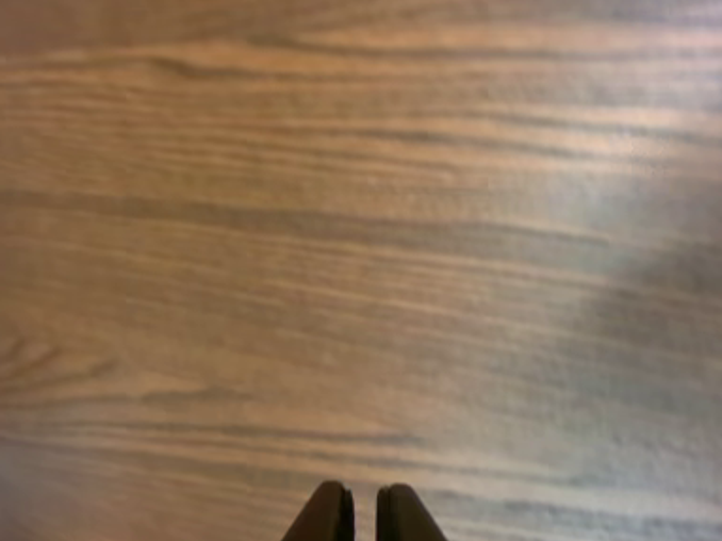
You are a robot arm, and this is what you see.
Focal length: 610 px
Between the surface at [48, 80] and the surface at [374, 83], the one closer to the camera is the surface at [374, 83].
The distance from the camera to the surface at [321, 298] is 0.269 meters.
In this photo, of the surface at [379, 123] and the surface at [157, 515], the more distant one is the surface at [157, 515].
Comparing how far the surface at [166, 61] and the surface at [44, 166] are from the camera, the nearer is the surface at [166, 61].
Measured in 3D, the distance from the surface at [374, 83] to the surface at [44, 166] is 0.205 meters.
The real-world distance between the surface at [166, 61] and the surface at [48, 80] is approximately 0.085 meters.
